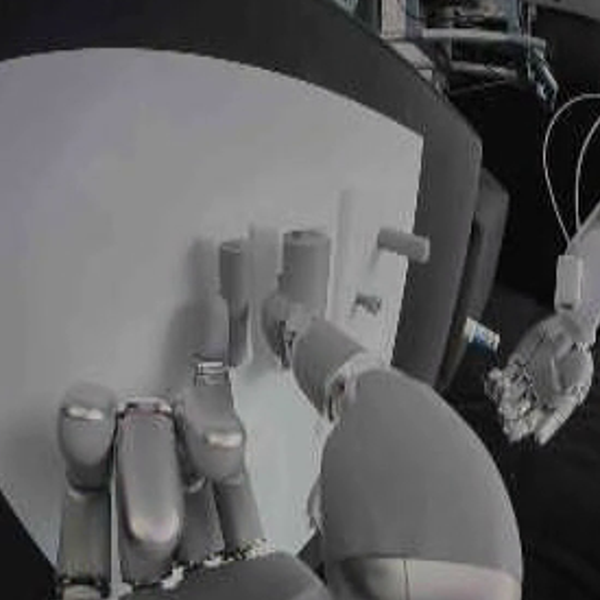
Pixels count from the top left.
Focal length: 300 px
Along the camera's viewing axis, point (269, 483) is 22 cm out.
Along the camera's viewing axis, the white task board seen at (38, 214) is 8 cm out.
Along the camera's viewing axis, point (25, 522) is 7 cm out.
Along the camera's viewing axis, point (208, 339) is 15 cm out.
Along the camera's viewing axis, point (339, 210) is 21 cm out.
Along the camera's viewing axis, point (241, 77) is 13 cm out.
